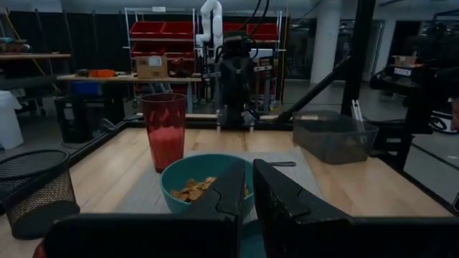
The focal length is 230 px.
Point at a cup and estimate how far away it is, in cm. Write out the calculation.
Pixel: (163, 104)
Edge pixels: (148, 134), (184, 128)
Apparent size = √((184 - 148)² + (134 - 128)²) = 36 px
Physical size ≈ 7.2 cm
Depth = focal length · physical size / apparent size = 230 · 7.2 / 36 = 46.0 cm
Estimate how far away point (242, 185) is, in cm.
7.9
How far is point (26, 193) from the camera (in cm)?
30.6
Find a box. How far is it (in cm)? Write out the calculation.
Pixel: (152, 64)
Edge pixels: (136, 68), (166, 66)
Apparent size = √((166 - 136)² + (68 - 66)²) = 30 px
Physical size ≈ 35.9 cm
Depth = focal length · physical size / apparent size = 230 · 35.9 / 30 = 275.2 cm
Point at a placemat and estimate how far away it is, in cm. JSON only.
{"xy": [144, 201], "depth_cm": 40.0}
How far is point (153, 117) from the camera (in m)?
0.443
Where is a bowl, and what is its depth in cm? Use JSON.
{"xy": [198, 167], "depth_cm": 41.8}
